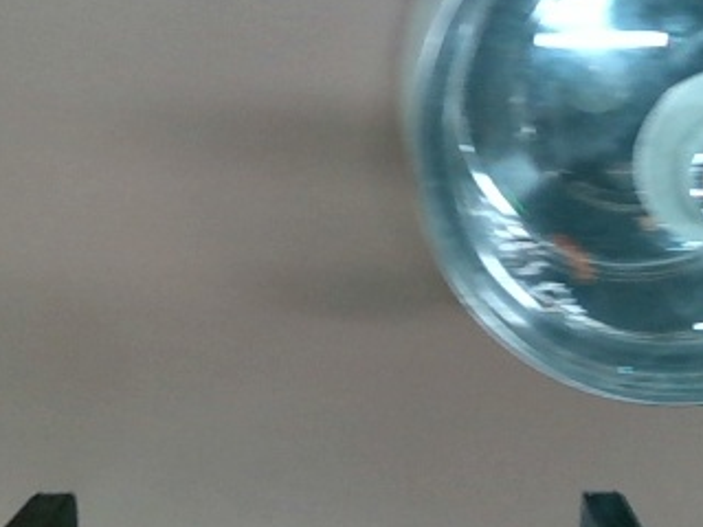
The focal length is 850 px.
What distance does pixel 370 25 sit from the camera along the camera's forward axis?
18.04 inches

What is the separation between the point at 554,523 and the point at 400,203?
0.25m

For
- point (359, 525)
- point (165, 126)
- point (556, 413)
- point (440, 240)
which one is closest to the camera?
point (440, 240)

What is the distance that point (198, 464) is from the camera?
57.1cm

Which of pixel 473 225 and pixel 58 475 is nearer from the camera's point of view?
pixel 473 225

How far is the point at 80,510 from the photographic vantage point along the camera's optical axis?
0.59 metres

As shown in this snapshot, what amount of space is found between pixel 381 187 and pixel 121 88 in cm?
15.7

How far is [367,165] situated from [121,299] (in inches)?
6.78

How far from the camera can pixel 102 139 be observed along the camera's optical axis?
0.49 meters

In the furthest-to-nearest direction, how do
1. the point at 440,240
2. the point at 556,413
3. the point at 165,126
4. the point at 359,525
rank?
1. the point at 359,525
2. the point at 556,413
3. the point at 165,126
4. the point at 440,240

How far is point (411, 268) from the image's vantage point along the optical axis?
0.51 metres

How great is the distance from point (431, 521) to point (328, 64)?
312 mm

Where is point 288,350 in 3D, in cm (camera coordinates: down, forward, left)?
(5.3, 53.7, 3.8)

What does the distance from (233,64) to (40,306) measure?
19.4 cm

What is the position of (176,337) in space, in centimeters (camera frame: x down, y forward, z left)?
(4.4, 53.5, 10.7)

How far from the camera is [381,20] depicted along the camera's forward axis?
45.7cm

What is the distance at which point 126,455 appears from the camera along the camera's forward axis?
570 millimetres

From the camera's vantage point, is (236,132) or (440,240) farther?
(236,132)

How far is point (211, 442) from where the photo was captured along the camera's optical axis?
0.56 meters

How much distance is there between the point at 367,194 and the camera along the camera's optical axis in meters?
0.50

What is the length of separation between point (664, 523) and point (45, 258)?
1.432ft

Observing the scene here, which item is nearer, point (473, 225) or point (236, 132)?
point (473, 225)

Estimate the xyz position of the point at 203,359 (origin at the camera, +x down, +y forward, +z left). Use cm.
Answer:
(5.8, 54.1, 9.2)
